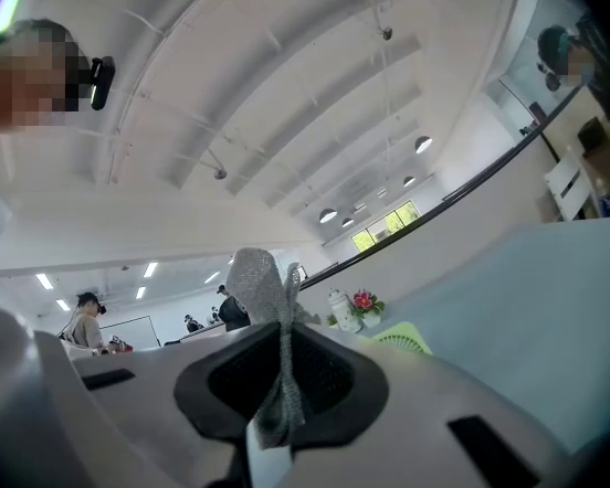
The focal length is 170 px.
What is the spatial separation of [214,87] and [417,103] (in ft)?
15.41

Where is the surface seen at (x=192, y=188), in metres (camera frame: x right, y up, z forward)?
(-2.124, 1.065, 2.677)

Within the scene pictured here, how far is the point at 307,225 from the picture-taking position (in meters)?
6.21

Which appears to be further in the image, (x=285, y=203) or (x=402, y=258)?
(x=285, y=203)

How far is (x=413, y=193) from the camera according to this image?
16.821 ft

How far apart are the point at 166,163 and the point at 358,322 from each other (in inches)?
124.35

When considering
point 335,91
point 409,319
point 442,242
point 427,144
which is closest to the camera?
point 409,319

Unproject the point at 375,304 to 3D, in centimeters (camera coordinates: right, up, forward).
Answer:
(24.8, -21.1, 55.8)

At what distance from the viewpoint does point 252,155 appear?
117.18 inches

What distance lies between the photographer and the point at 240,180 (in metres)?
3.40

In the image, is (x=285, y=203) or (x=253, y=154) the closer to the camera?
(x=253, y=154)

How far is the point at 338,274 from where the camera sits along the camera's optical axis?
799mm

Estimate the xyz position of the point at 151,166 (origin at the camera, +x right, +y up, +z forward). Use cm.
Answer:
(-232.4, 119.5, 180.1)

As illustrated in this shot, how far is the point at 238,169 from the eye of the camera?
309.1 centimetres

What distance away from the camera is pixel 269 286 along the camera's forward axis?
118mm

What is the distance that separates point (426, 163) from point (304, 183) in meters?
4.27

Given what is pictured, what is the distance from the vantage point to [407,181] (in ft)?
16.31

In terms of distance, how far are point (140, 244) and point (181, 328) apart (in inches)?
156.67

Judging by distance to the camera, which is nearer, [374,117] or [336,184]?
[374,117]

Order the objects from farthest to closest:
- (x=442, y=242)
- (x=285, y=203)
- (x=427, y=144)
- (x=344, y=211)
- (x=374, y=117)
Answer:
1. (x=344, y=211)
2. (x=285, y=203)
3. (x=374, y=117)
4. (x=427, y=144)
5. (x=442, y=242)

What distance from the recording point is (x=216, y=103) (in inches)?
65.33

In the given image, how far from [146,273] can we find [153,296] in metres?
1.87

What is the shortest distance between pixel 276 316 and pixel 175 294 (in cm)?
637.9
